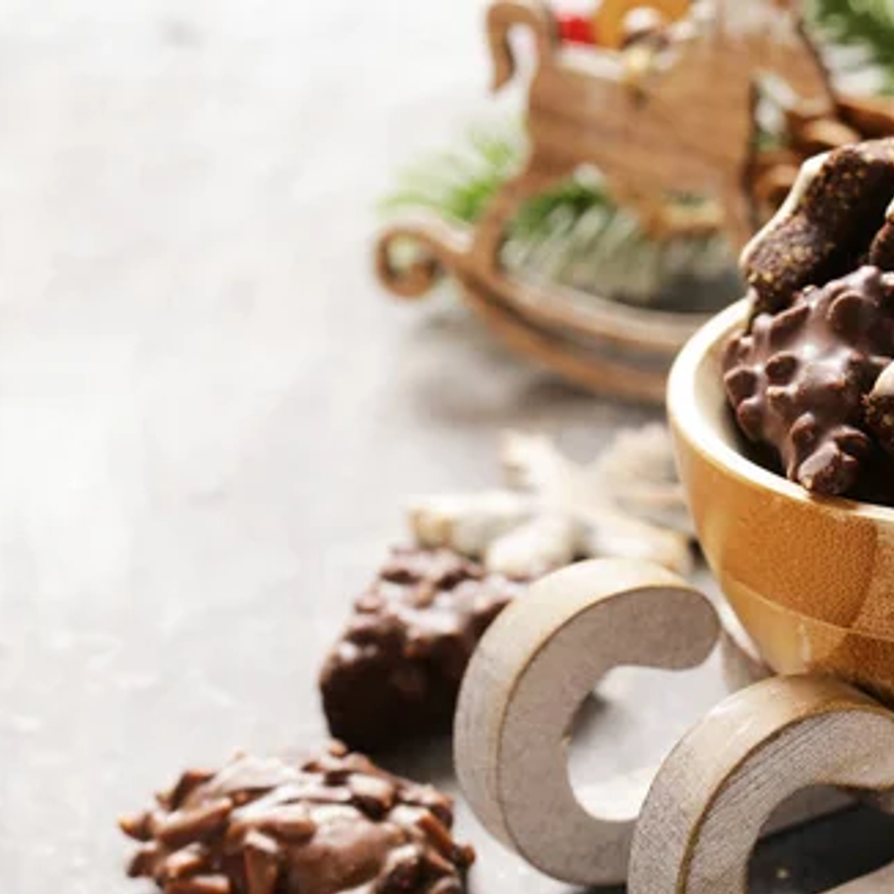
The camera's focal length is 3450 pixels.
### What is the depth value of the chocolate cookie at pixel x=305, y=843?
Looks like 57.7 centimetres.

